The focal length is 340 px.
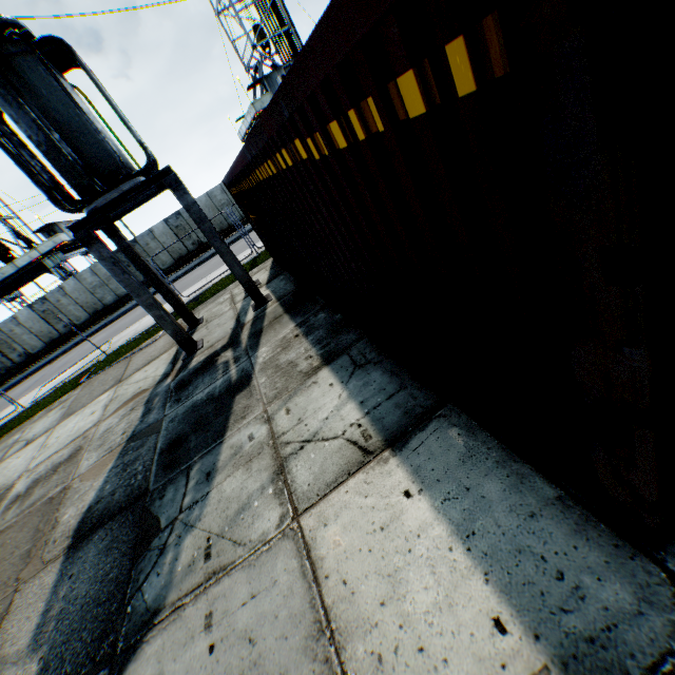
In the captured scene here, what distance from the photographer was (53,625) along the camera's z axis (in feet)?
12.1

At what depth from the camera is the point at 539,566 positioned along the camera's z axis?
2068mm

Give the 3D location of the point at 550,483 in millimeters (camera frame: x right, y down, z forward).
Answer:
(1504, 1034, 2389)

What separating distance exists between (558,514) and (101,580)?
476cm

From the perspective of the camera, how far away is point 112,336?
18328 millimetres

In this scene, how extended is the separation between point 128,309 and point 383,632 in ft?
84.8

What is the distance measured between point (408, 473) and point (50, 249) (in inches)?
1510

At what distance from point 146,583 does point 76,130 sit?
299 inches

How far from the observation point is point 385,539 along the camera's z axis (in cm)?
265

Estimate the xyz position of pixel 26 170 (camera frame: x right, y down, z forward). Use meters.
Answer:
(-6.20, -3.34, 6.74)

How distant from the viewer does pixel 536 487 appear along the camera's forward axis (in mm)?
2410

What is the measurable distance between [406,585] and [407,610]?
0.45 feet

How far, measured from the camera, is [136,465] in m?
5.55

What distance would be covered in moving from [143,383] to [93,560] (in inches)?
202

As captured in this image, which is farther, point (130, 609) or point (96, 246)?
point (96, 246)

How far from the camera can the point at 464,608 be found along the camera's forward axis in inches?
82.4

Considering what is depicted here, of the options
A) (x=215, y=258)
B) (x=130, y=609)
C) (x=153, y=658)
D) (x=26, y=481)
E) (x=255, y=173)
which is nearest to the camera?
(x=153, y=658)

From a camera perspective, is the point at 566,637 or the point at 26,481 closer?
the point at 566,637

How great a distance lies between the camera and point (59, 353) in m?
22.6

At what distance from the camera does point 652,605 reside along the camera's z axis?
173cm

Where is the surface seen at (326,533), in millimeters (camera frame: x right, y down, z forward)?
(-97, 1706, 2943)

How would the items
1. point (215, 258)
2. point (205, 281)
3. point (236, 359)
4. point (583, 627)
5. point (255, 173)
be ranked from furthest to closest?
1. point (215, 258)
2. point (205, 281)
3. point (236, 359)
4. point (255, 173)
5. point (583, 627)

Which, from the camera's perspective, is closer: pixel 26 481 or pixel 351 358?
pixel 351 358
